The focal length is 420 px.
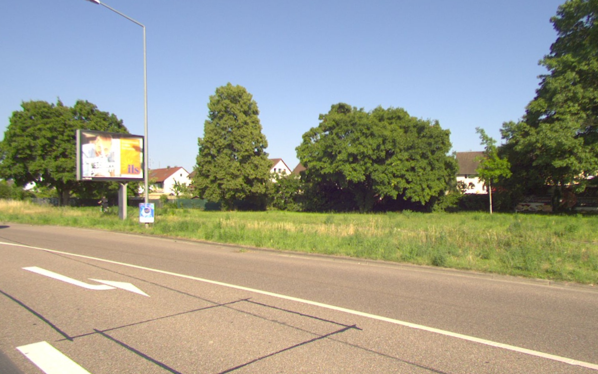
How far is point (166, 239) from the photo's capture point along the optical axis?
54.5 ft

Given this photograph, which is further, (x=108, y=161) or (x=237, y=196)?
(x=237, y=196)

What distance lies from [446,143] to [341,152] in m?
9.87

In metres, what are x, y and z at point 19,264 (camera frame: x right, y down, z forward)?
(-6.54, 1.78, 10.17)

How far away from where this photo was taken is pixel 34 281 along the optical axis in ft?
26.0

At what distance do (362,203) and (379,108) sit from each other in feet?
31.4

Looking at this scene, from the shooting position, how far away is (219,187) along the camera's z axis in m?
48.0

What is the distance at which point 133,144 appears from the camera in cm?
2649

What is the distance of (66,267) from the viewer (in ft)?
31.7

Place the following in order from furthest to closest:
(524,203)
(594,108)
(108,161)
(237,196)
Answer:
(237,196) > (524,203) > (594,108) > (108,161)

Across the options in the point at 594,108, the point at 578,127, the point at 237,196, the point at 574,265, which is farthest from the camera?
the point at 237,196

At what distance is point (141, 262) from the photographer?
10307mm

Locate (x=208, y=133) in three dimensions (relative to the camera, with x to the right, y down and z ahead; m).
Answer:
(-10.27, -5.92, 48.29)

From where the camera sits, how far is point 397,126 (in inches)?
1466

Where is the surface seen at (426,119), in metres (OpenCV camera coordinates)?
(12.22, -6.27, 38.92)

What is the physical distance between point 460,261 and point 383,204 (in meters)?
34.0

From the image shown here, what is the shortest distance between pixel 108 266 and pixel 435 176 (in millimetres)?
31394

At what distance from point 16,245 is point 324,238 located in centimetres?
1059

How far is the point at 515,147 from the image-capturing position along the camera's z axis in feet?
110

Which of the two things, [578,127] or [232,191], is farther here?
[232,191]

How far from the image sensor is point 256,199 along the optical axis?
5343 centimetres

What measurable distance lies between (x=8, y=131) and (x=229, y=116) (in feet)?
98.3

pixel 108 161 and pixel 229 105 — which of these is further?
pixel 229 105
